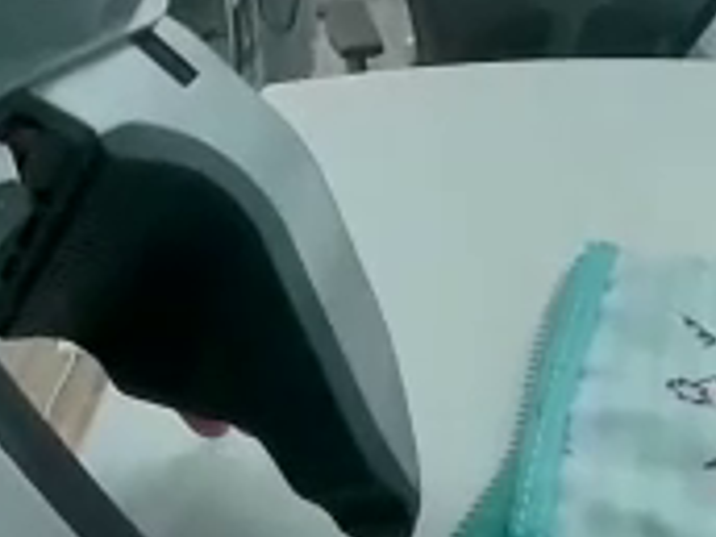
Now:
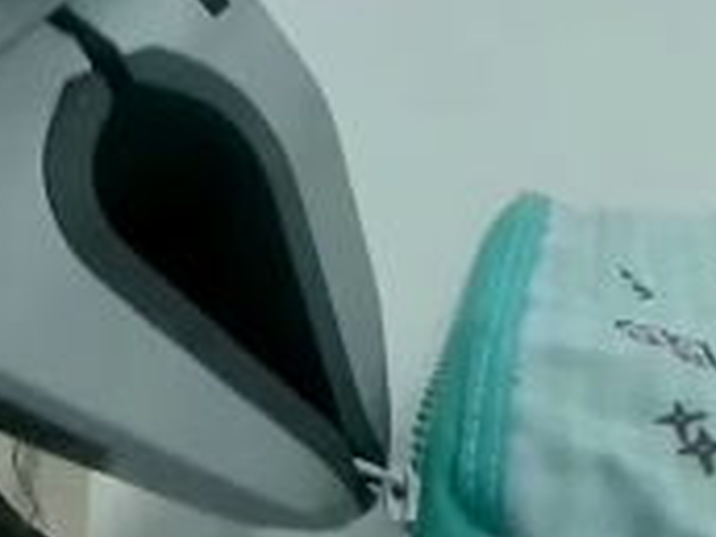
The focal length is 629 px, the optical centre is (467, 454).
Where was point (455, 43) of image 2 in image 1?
[527, 123]
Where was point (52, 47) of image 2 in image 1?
moved
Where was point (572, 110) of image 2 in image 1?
[631, 178]
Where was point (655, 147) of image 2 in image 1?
[710, 211]
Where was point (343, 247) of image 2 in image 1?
moved
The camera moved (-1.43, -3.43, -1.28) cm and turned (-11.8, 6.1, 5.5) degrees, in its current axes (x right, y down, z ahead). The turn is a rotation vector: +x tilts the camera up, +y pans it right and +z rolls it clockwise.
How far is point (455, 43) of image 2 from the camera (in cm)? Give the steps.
Match in image 1: (527, 123)
Lens distortion: too large to triangulate
Depth ≈ 30.0 cm
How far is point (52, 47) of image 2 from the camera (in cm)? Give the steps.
Match in image 1: it moved, so can't triangulate
Depth ≈ 7.1 cm
